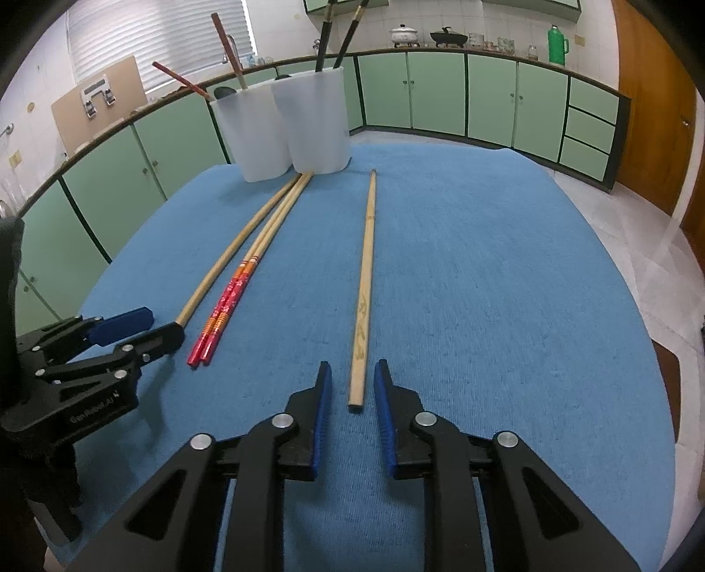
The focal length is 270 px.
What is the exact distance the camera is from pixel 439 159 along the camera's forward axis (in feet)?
0.934

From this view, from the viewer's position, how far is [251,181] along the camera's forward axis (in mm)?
309

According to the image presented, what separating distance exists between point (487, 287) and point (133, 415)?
0.791 feet

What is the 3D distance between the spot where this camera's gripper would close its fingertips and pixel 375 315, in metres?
0.035

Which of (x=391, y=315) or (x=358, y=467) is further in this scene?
(x=391, y=315)

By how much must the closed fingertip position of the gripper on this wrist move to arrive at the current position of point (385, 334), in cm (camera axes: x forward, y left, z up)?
(1.1, -1.6, 1.8)

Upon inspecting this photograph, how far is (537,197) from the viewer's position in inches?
8.46

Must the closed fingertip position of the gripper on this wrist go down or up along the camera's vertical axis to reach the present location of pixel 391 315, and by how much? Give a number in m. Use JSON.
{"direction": "up", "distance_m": 0.028}

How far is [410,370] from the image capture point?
12.5cm

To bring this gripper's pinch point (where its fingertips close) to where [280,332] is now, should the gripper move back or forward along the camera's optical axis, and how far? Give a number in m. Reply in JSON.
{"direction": "forward", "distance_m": 0.021}

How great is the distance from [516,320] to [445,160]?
0.233m

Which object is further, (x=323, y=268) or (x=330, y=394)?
(x=323, y=268)

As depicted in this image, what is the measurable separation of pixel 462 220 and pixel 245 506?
0.218 metres

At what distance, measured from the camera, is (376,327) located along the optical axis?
143 mm

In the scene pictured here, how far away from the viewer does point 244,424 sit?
11.5cm

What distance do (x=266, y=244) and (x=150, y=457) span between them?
0.173 metres

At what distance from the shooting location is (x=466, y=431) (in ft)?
0.329

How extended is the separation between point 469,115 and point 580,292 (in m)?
2.071

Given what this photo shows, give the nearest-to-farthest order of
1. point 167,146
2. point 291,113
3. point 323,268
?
point 323,268
point 291,113
point 167,146

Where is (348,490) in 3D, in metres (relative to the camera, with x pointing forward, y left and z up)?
(0.091, 0.002, -0.079)

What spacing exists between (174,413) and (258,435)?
0.096m

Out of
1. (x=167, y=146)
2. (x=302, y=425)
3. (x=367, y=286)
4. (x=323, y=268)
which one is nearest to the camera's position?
(x=302, y=425)

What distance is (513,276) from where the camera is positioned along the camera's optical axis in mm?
152

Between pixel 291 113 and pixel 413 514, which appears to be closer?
pixel 413 514

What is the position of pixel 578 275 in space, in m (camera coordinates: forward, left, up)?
(0.145, -0.164, 0.017)

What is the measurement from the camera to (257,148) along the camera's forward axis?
267 mm

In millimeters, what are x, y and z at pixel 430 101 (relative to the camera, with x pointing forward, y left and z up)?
(1618, -606, 1532)
